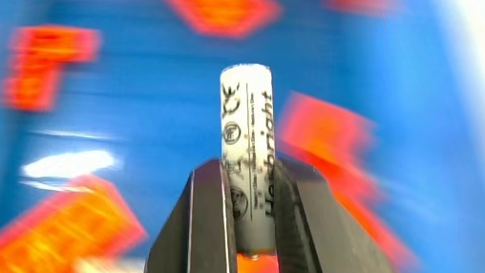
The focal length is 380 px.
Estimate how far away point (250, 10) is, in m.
0.219
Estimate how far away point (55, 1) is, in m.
0.216
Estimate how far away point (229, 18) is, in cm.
21.7
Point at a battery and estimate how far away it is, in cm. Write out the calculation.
Pixel: (245, 142)
Edges: (245, 64), (252, 255)
Apparent size = sqrt((252 - 245)^2 + (255 - 64)^2) = 191 px
True size: about 4.8 cm
Distance from the camera = focal length * true size / apparent size = 380 * 4.8 / 191 = 9.5 cm
